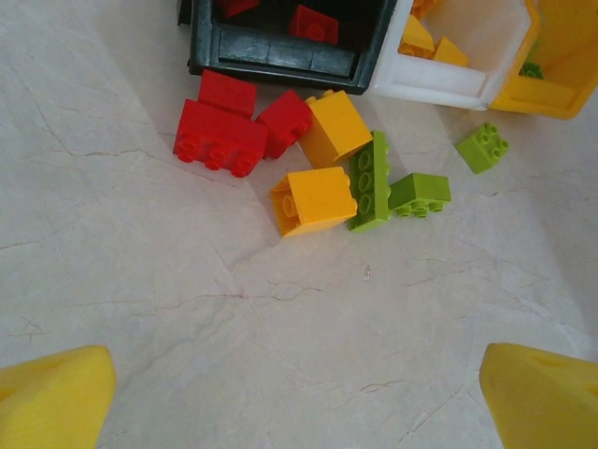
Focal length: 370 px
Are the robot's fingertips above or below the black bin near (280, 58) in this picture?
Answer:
below
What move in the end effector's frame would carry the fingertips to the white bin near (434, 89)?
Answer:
right by 104 mm / up by 45 mm / forward by 218 mm
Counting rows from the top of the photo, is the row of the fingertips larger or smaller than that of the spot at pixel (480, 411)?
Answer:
smaller
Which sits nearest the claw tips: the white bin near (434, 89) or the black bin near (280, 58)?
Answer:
the black bin
